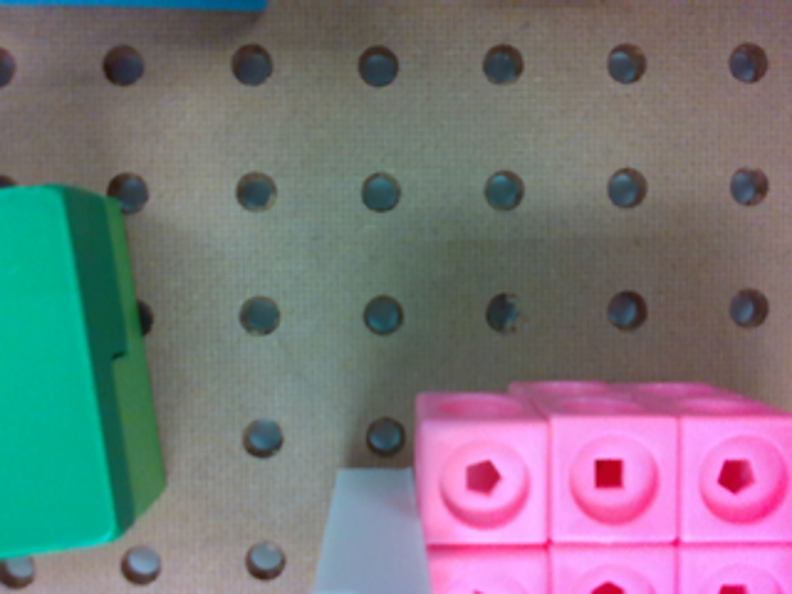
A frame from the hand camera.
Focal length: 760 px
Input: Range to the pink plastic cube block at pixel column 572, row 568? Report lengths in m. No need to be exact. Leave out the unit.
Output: 0.11
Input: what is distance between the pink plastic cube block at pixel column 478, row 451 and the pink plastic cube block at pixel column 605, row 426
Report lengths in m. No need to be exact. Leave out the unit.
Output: 0.02
